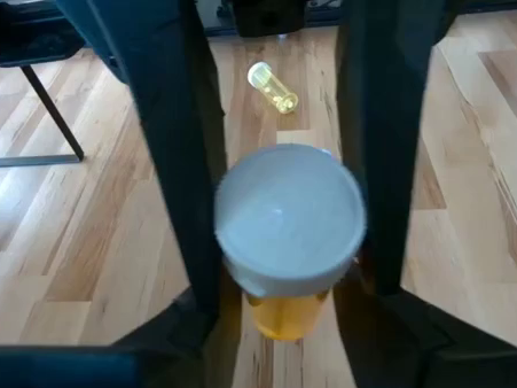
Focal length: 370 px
To touch the white cap at [289, 207], the robot must shift its gripper 0.5 centimeters to the left, 3.2 centimeters up and 3.2 centimeters back.
To be in line with the amber-yellow bottle at [264, 80], the fingertips should slide 0.7 centimeters to the left.
Counting only the direction the gripper points, the amber-yellow bottle at [264, 80] is ahead of the jaw tips by 31.7 centimeters.
